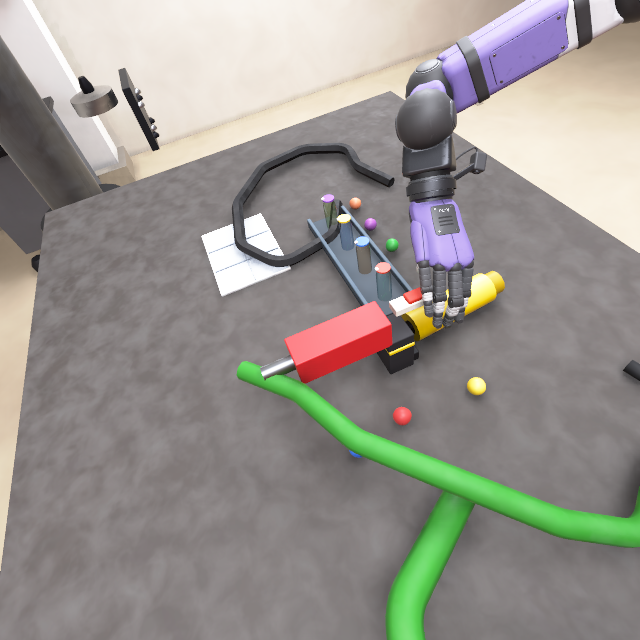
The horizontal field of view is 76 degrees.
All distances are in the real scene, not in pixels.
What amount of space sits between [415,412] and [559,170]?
2124 millimetres

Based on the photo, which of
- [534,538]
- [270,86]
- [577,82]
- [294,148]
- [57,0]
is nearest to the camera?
[534,538]

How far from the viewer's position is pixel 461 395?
1.960 ft

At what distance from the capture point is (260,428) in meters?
0.62

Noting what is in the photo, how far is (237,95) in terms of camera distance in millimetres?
3105

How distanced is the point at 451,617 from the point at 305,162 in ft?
3.31

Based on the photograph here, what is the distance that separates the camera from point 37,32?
2.20m

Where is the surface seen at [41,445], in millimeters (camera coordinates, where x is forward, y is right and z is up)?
(663, -454, -205)

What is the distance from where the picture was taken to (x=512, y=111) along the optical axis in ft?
8.54

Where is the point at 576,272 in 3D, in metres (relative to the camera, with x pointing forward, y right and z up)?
(0.706, 0.445, 0.082)

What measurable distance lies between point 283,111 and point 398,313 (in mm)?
3105

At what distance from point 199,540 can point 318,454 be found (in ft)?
0.62

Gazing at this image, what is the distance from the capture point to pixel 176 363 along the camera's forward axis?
72.6 cm

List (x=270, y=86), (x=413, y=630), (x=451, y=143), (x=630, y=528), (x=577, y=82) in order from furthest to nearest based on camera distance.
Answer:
(x=270, y=86), (x=577, y=82), (x=451, y=143), (x=630, y=528), (x=413, y=630)

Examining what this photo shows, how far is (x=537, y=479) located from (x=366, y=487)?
214 millimetres

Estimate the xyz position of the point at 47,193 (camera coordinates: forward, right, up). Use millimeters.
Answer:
(1357, -908, 422)

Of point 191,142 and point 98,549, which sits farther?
point 191,142

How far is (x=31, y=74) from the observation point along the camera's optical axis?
7.561 ft

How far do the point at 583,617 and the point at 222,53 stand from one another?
11.281ft

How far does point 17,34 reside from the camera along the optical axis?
7.131 ft

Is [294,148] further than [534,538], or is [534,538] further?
[294,148]

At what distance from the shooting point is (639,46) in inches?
113.32

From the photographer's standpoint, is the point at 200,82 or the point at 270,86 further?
the point at 270,86
